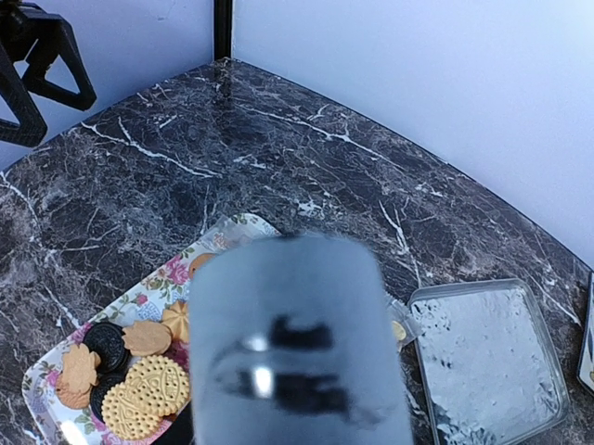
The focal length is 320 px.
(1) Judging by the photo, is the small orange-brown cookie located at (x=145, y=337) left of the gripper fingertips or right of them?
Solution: left
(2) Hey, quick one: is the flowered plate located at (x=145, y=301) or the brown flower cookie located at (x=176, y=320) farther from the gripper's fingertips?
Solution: the flowered plate
